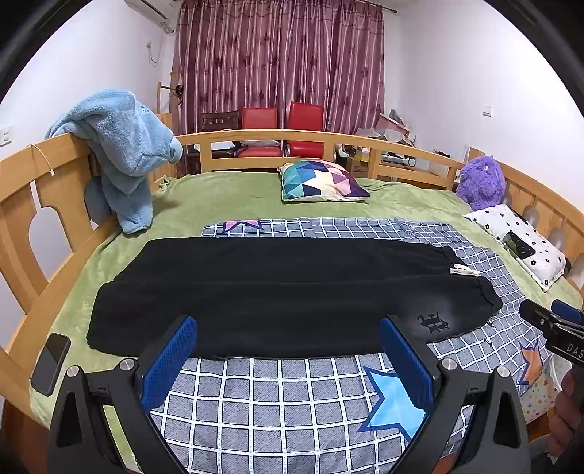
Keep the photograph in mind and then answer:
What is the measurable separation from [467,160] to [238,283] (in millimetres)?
1793

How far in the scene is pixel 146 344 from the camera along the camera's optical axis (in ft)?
1.00

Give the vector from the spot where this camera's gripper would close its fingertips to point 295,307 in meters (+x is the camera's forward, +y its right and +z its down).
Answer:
(0.269, 0.013, 0.064)

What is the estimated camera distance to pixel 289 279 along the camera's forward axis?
476mm

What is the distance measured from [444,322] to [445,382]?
419mm

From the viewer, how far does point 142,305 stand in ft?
1.19

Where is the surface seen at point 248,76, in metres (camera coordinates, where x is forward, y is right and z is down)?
(1.771, -0.418, -1.844)

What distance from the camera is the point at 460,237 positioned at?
2.321 ft

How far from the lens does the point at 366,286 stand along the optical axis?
447 millimetres

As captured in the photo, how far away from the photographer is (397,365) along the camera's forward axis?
0.09 metres

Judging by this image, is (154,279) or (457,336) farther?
(154,279)

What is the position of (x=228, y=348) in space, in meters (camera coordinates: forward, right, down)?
(0.325, -0.095, 0.149)

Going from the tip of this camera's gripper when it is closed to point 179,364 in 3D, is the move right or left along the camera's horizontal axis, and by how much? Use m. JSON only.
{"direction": "left", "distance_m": 0.051}

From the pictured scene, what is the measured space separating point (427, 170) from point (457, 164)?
0.49 m

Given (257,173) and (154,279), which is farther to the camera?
(257,173)

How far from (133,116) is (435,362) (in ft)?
2.52

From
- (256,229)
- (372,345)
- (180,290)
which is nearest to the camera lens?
(372,345)

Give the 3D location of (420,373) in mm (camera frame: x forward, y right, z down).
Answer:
(67, 51, 47)

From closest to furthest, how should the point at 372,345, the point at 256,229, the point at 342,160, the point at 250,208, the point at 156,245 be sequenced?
the point at 372,345 < the point at 156,245 < the point at 256,229 < the point at 250,208 < the point at 342,160

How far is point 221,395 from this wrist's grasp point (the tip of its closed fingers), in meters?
0.23

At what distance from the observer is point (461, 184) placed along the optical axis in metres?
1.14

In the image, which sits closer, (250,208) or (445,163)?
(250,208)

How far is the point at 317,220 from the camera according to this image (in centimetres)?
72.1

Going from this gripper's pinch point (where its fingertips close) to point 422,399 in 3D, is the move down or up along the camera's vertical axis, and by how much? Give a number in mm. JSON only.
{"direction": "down", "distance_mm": 21}

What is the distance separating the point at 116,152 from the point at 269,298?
0.57 m

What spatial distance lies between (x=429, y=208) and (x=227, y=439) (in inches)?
46.97

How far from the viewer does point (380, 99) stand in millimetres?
2026
